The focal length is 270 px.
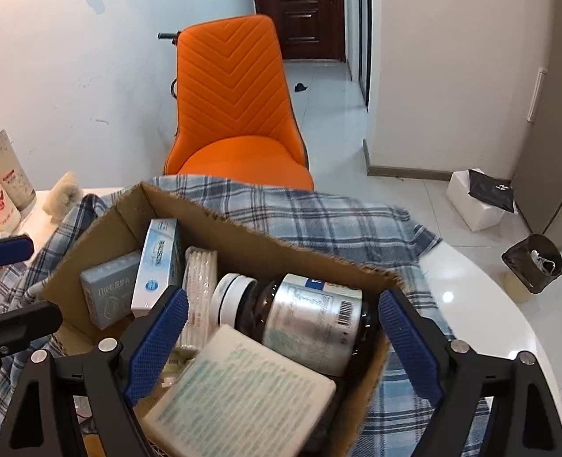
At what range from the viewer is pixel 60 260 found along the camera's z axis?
269mm

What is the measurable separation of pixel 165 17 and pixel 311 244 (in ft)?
5.987

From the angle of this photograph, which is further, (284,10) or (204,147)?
(284,10)

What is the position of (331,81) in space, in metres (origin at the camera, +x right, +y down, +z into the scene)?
(0.568, -1.644, 2.694)

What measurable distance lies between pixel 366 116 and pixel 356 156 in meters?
0.644

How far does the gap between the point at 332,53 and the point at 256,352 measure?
401.8 cm

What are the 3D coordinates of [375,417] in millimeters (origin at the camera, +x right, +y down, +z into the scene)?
(67, 136, 152)

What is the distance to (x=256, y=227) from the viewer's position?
0.882 ft

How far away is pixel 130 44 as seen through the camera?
1033 millimetres

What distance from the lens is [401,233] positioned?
0.257 m

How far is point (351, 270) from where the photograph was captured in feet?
0.466

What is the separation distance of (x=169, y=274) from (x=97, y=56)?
1319mm

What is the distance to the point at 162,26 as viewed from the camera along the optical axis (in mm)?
1229

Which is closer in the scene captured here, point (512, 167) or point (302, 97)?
point (512, 167)

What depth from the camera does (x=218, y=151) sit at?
90.3cm

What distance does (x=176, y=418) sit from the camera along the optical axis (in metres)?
0.084

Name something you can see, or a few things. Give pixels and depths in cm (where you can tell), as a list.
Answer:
- silver label [309,318]: 13.0 cm
- white box [477,203]: 104.8 cm
- dark bin [534,265]
